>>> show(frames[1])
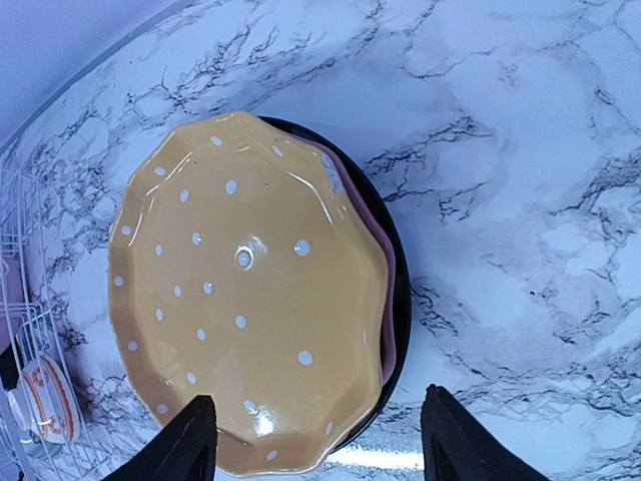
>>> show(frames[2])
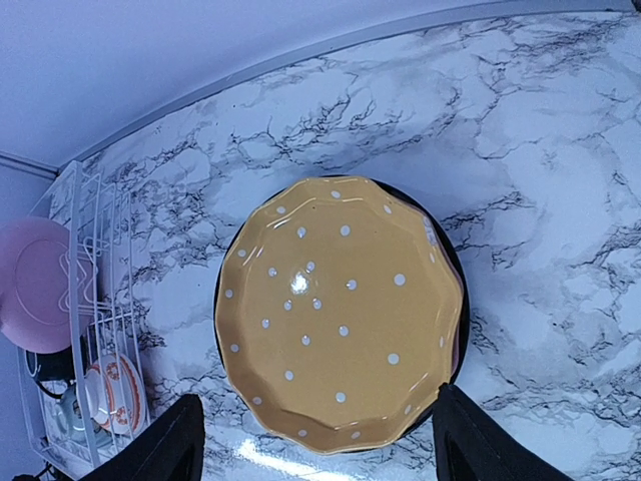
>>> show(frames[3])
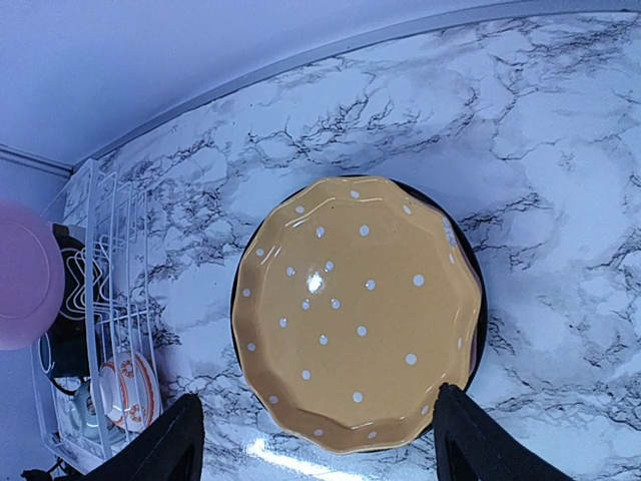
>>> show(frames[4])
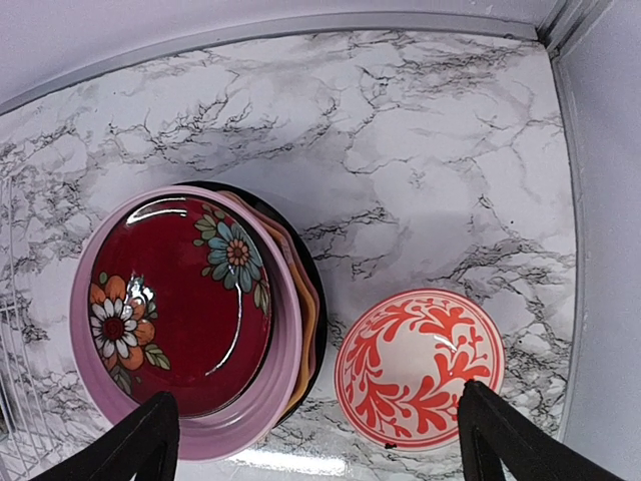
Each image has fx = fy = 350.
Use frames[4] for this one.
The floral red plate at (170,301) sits 17.4 cm from the gripper's fingertips.
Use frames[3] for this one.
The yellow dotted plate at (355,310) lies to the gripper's right.
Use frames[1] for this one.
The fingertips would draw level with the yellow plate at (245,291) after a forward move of 7.8 cm.
